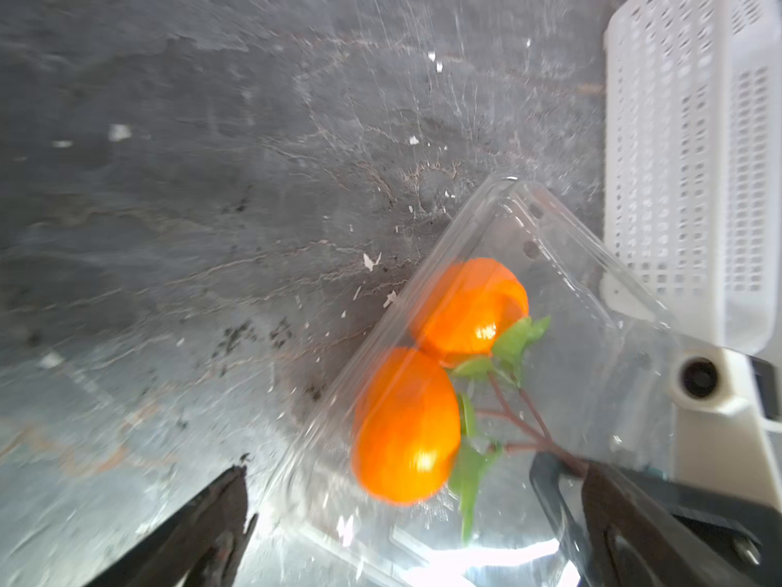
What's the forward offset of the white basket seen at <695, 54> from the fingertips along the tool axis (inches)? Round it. 10 in
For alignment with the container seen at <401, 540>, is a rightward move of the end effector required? No
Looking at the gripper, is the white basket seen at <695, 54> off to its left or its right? Right
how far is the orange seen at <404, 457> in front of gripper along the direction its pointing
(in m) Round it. 0.03 m
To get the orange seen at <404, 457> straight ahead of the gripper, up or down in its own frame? Down
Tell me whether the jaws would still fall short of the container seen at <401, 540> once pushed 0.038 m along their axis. Yes
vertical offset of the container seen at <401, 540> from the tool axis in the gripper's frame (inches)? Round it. 5 in down
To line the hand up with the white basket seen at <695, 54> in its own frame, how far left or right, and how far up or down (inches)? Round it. 8 in right, then 5 in up
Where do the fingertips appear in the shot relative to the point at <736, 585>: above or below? Above
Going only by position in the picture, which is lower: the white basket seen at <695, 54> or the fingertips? The fingertips
